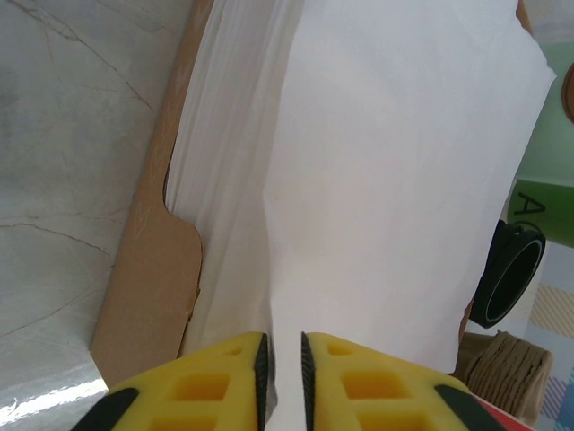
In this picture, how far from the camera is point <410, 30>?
4.6 in

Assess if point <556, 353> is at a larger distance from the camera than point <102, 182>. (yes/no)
yes

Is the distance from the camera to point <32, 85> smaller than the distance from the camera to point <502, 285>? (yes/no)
yes

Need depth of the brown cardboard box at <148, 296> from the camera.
4.0 in

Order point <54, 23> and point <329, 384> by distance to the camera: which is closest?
point <329, 384>

